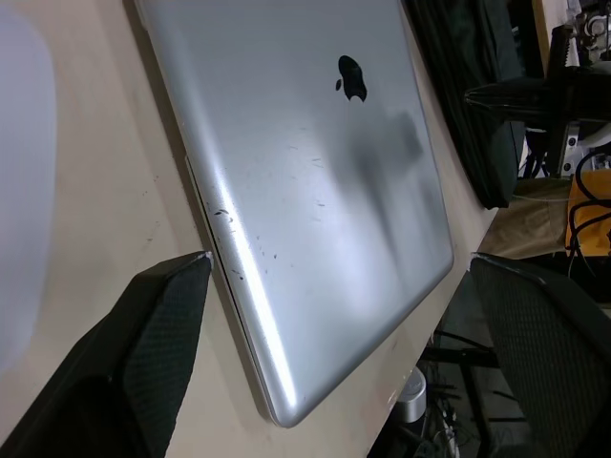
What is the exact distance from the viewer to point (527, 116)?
0.289 m

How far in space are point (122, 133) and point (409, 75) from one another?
0.239 m

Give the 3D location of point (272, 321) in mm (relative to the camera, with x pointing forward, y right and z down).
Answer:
(171, -15, 42)

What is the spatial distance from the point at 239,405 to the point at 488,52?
1.474 ft

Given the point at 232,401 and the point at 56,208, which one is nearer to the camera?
the point at 56,208

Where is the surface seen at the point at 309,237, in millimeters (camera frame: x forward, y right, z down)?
(199, 2, 4)

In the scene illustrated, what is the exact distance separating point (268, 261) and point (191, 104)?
0.076 metres

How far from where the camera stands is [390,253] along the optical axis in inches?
10.12

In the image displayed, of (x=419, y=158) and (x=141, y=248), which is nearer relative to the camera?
(x=141, y=248)

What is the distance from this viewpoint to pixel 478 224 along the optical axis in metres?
0.451

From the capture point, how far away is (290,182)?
7.63 inches

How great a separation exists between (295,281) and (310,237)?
2.7 centimetres

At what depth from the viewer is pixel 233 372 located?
0.161m

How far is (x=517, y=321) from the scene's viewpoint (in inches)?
3.12

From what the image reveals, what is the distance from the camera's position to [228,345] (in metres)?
0.161

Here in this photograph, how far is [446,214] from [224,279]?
9.45 inches

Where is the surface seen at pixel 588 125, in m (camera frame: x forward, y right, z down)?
(0.274, 0.210, -0.077)

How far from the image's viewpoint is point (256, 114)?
18.0 cm

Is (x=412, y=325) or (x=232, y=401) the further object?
(x=412, y=325)

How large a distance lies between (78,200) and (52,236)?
0.57 inches

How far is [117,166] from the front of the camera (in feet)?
0.438

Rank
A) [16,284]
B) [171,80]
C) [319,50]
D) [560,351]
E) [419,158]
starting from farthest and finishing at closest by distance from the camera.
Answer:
[419,158] → [319,50] → [171,80] → [16,284] → [560,351]

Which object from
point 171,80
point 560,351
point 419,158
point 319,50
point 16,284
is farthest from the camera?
point 419,158
